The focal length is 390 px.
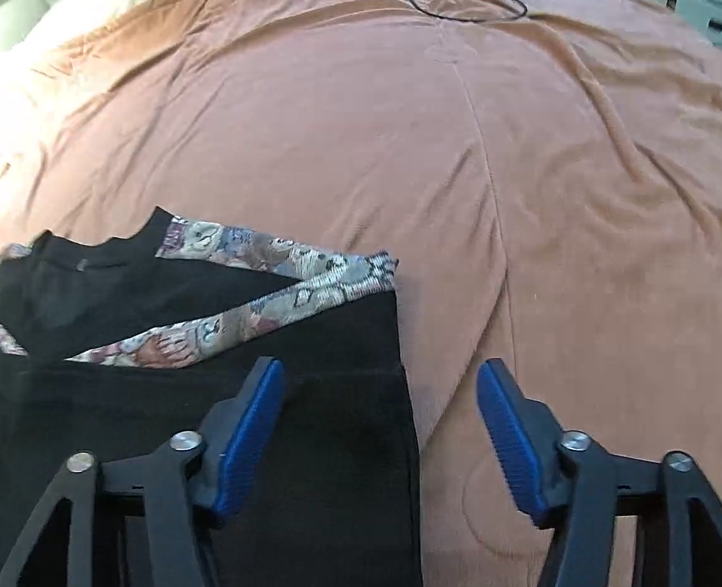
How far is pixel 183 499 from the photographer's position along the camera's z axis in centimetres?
6.2

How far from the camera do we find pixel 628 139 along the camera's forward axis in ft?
0.786

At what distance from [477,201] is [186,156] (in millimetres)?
260

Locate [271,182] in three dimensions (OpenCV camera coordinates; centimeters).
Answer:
(-6.5, -8.0, 28.3)

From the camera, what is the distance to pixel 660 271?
0.181 metres

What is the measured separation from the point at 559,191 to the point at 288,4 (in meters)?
0.538

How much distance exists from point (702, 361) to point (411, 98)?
0.938 feet

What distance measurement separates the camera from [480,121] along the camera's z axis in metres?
0.275

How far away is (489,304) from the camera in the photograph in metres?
0.192

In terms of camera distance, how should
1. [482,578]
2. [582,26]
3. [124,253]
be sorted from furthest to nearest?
[582,26] > [124,253] > [482,578]

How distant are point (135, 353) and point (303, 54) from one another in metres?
0.362

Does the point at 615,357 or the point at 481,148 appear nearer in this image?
the point at 615,357

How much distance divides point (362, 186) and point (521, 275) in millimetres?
119

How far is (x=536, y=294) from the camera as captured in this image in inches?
7.48

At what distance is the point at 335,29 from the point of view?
42.5 centimetres

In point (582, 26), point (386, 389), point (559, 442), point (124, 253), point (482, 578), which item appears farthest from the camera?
point (582, 26)

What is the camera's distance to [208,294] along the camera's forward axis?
219 mm

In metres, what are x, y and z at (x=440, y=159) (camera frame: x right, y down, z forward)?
(0.053, -0.089, 0.258)

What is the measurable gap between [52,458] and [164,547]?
0.207 metres

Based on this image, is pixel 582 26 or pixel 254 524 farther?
pixel 582 26

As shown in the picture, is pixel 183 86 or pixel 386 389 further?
pixel 183 86

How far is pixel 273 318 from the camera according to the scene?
0.663 ft

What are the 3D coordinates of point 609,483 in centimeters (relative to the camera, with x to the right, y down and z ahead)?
(4.6, 3.6, 5.9)
